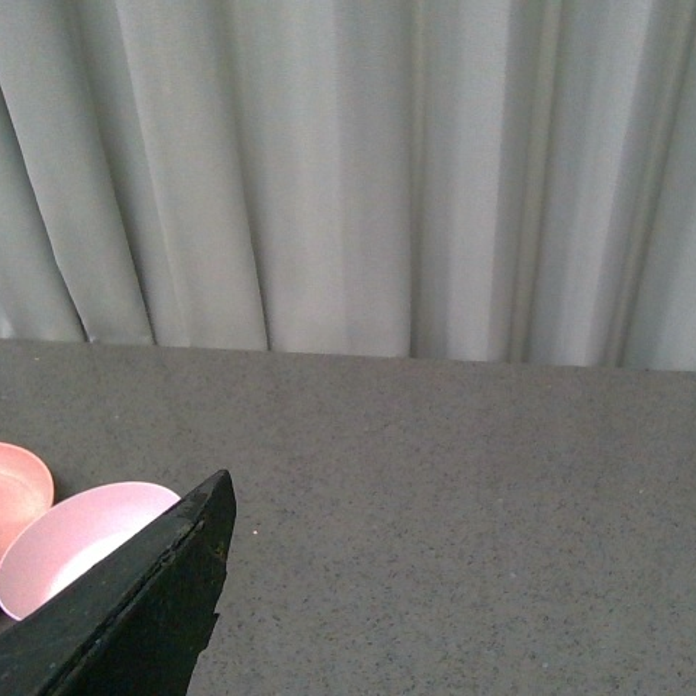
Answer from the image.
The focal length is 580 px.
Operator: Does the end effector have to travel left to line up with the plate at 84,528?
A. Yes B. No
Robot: A. Yes
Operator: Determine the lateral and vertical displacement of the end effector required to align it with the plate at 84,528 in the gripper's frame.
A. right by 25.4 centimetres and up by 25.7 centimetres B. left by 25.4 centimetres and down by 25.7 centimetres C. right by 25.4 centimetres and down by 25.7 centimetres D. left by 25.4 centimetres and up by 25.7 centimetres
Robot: B. left by 25.4 centimetres and down by 25.7 centimetres
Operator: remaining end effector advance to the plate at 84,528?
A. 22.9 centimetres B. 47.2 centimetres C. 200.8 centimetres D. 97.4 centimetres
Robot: A. 22.9 centimetres
